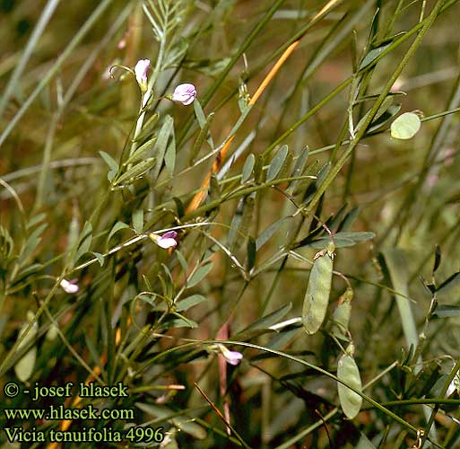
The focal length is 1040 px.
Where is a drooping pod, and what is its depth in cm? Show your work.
Location: (318, 290)
Opposite edges: (308, 334), (330, 242)
Size in pixels = √((330 − 308)² + (334 − 242)²) = 95 px
Actual size ≈ 2.6 cm
Depth = focal length × actual size ÷ size in pixels = 1040 × 2.6 ÷ 95 = 28.5 cm
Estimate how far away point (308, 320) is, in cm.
28.6
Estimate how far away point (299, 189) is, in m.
0.31
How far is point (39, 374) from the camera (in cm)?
35.1
